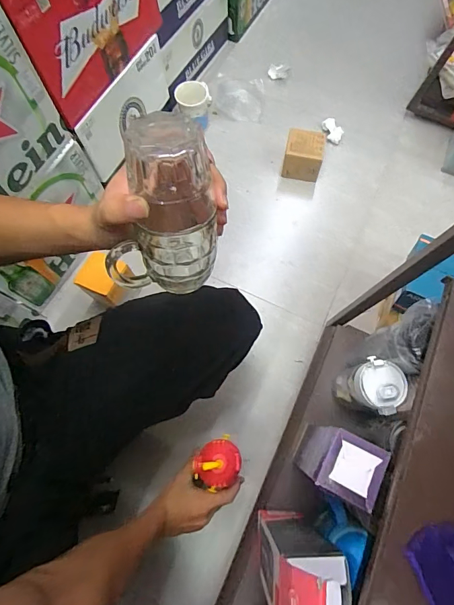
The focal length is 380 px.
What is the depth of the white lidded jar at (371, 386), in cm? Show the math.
Endpoints: (338, 376), (406, 399)
Actual span ≈ 12.0 cm
Apparent span = √((406 − 338)² + (399 − 376)²) = 72 px
Distance from the camera = focal length × actual span / apparent span = 380 × 12.0 / 72 = 63.3 cm
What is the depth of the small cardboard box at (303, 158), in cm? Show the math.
Endpoints: (307, 130), (298, 180)
Actual span ≈ 14.4 cm
Apparent span = √((307 − 298)² + (180 − 130)²) = 51 px
Distance from the camera = focal length × actual span / apparent span = 380 × 14.4 / 51 = 107.3 cm
